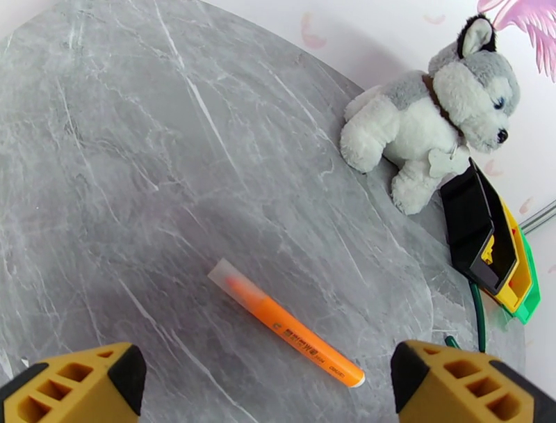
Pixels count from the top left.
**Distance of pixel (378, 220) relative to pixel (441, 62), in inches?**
Roughly 7.1 inches

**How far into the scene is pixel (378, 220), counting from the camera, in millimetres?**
Roughly 286 millimetres

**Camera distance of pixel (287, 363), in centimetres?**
Roughly 17.1 centimetres

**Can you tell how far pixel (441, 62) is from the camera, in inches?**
Roughly 8.4 inches

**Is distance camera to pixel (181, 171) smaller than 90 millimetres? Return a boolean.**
False

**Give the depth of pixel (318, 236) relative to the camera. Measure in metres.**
Roughly 0.234 metres

